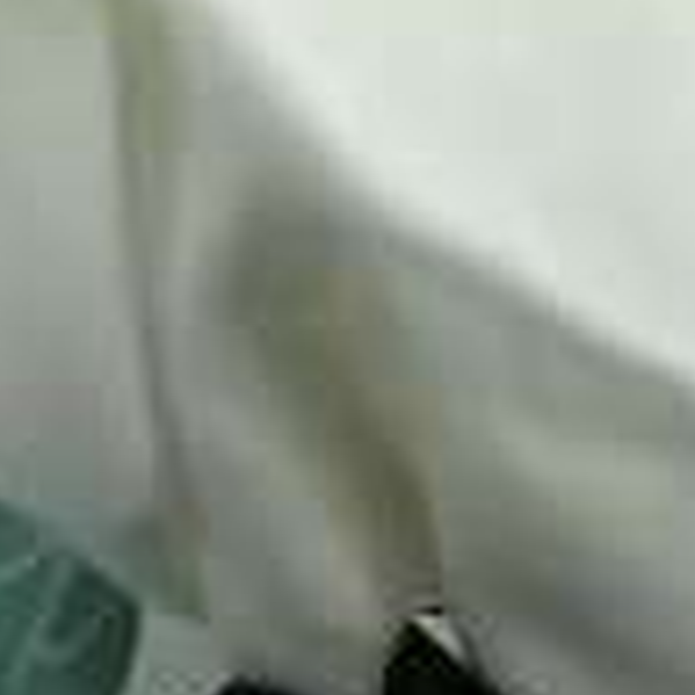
Q1. Compare the point at (170,54) with the point at (18,626): which one is closer to the camera?
A1. The point at (170,54).

Q2. So how far is the point at (32,83) from the point at (18,47)?
A2. 0.003 m.

Q3. Guess how far the point at (32,83) is from the lens.
A3. 0.153 m.

Q4. depth of the point at (18,47)
A4. 0.152 m.

Q5. distance camera the point at (90,3)
A5. 0.153 m.

Q6. Now find how far the point at (18,626) is from the point at (170,54).
A6. 0.063 m.

